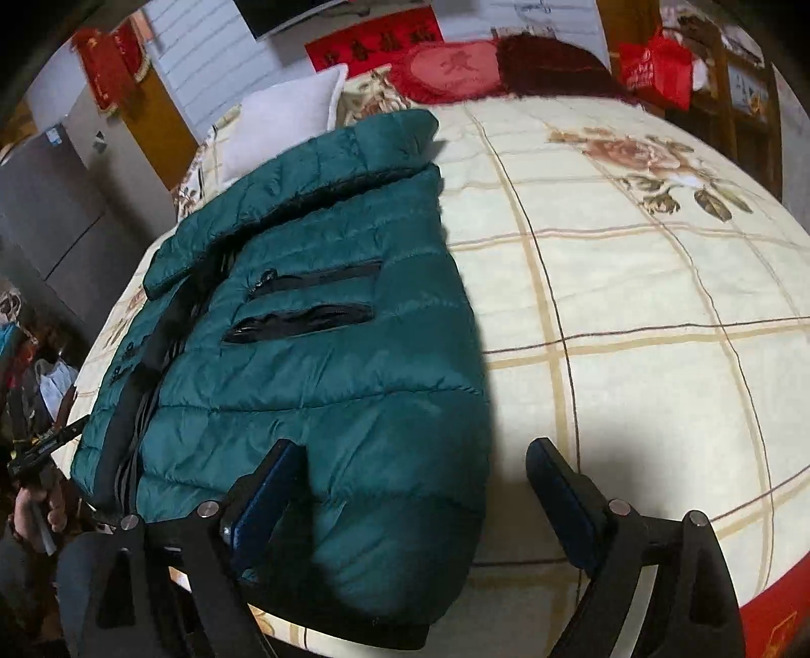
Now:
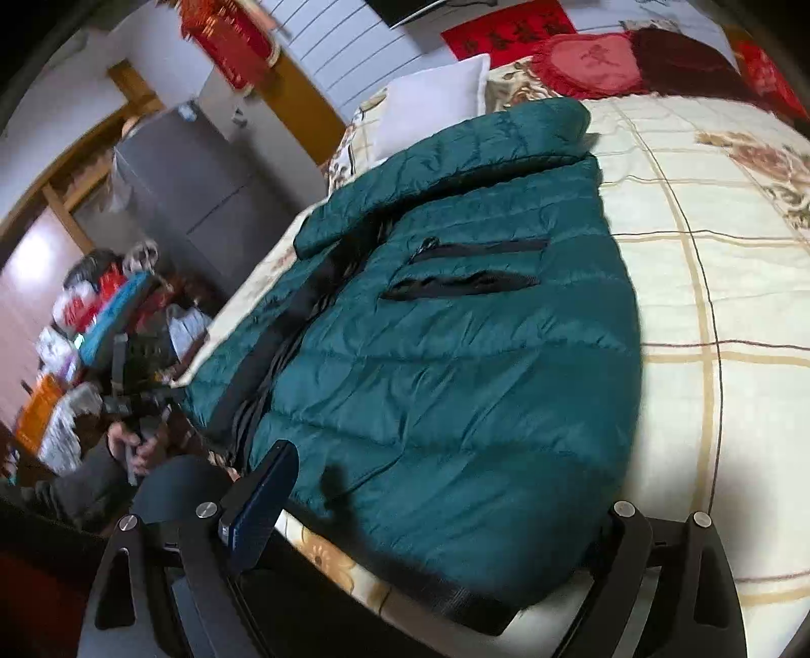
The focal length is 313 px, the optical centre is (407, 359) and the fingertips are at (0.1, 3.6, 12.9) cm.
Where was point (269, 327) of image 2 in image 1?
[128, 380]
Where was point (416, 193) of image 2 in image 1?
[256, 222]
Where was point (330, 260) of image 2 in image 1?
[177, 301]
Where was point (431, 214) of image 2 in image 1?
[270, 243]
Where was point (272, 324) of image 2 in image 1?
[130, 377]
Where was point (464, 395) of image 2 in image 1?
[320, 445]
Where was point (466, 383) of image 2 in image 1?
[319, 432]
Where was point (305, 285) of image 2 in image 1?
[156, 330]
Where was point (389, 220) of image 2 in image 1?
[230, 252]
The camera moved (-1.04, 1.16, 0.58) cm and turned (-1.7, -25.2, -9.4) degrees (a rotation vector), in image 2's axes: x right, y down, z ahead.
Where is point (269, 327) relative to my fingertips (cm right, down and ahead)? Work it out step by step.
Same point in image 1: (128, 380)
Lens distortion: too large to triangulate
Depth by eye ~ 26.2 cm
Right of the camera ~ -12.5 cm
Down from the camera ~ -2.9 cm
From the fingertips = (right, down, depth) - fingertips = (-12.5, -2.9, 26.2) - (0.1, 3.6, 12.9) = (-12.6, -6.5, 13.3) cm
If I closed now, would that point be between the fingertips? no
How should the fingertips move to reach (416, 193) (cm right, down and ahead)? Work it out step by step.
Same point in image 1: (256, 222)
Lens distortion: too large to triangulate
Depth by eye ~ 29.6 cm
Right of the camera ~ 1.0 cm
Down from the camera ~ -17.4 cm
From the fingertips = (right, down, depth) - fingertips = (1.0, -17.4, 29.6) - (0.1, 3.6, 12.9) = (0.9, -21.0, 16.7) cm
If I closed now, would that point be between the fingertips? no
